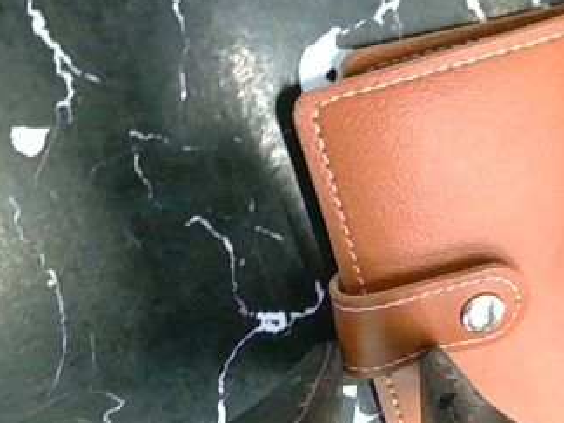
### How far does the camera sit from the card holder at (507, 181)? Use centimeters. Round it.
Around 13cm

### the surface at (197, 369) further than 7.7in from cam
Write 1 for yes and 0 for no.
0

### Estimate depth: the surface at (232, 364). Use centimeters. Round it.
Around 15cm

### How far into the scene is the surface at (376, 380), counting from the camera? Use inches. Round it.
Around 6in

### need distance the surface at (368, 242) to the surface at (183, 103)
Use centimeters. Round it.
Around 4cm

